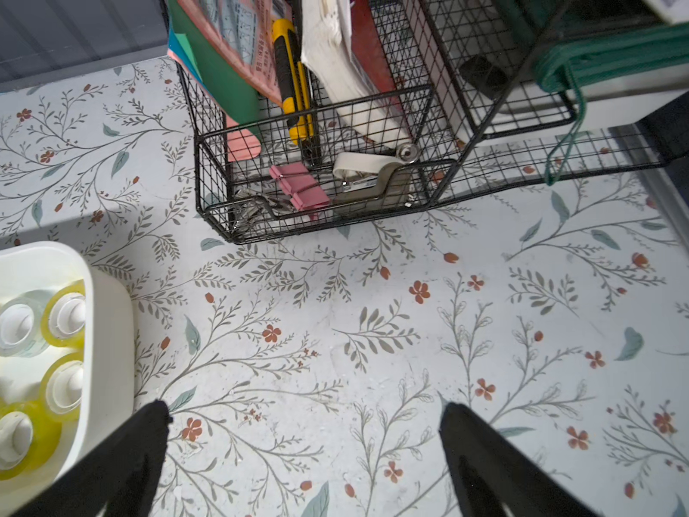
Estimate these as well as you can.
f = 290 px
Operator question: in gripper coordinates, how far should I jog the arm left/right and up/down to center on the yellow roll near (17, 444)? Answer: left by 241 mm and down by 149 mm
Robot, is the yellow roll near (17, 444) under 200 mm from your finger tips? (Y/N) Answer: N
